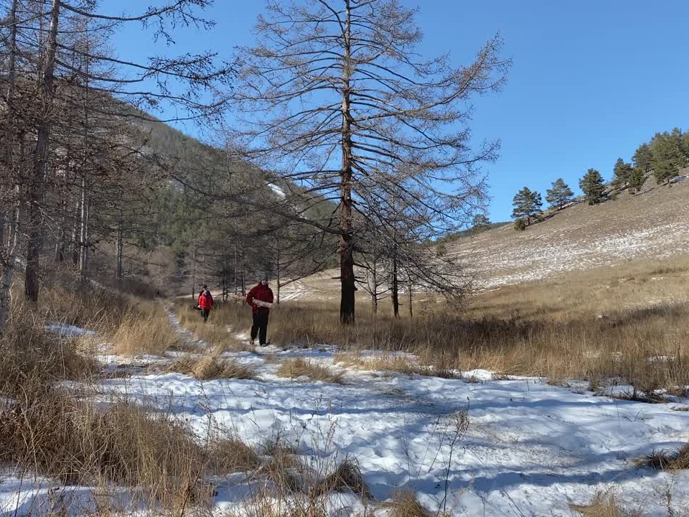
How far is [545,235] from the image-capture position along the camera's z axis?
52.2 metres

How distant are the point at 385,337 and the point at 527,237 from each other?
52610 mm

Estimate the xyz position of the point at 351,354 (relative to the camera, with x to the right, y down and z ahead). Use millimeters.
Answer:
(122, 1520, 6635)

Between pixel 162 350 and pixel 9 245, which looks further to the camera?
pixel 162 350

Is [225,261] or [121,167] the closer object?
[121,167]

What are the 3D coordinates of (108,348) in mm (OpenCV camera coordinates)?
(-3418, 1309, 6302)

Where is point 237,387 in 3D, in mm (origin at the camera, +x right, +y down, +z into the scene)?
(-1132, 1373, 4535)

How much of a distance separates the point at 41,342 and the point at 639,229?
48998 millimetres

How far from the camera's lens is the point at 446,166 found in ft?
29.6

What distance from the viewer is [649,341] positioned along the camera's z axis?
6.72m

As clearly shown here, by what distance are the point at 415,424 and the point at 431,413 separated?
0.40m

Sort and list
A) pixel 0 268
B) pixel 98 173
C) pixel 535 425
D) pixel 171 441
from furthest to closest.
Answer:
pixel 0 268 > pixel 98 173 > pixel 535 425 > pixel 171 441

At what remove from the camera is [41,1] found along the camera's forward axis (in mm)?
4774

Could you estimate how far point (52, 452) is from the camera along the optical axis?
105 inches

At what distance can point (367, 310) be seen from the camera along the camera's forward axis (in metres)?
19.1

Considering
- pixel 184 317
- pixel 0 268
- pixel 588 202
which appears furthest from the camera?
pixel 588 202

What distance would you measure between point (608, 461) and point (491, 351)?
3764 millimetres

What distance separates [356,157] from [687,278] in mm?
18352

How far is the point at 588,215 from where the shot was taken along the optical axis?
5624 cm

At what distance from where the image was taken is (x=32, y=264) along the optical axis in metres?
6.03

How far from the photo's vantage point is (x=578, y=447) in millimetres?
2942

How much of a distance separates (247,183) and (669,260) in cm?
2791
